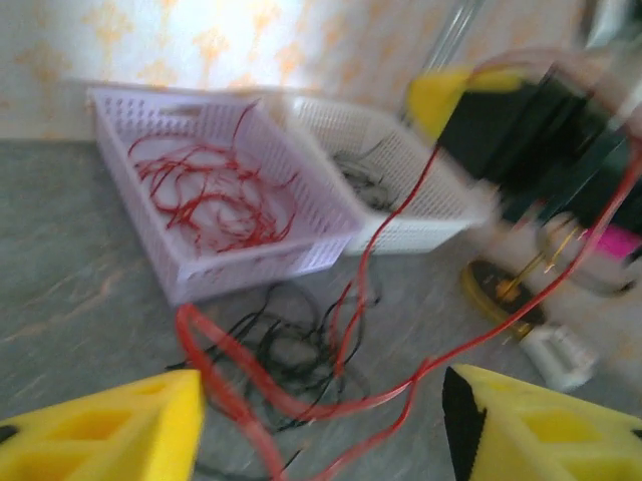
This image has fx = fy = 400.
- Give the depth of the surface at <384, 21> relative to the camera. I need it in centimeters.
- Approx. 72.5cm
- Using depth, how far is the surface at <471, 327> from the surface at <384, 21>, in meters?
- Approx. 0.563m
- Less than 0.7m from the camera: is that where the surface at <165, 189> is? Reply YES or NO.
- YES
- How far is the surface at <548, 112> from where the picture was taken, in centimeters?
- Approx. 20.0cm
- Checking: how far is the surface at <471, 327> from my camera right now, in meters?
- Approx. 0.585m
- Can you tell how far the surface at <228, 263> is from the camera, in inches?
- Approx. 15.5in
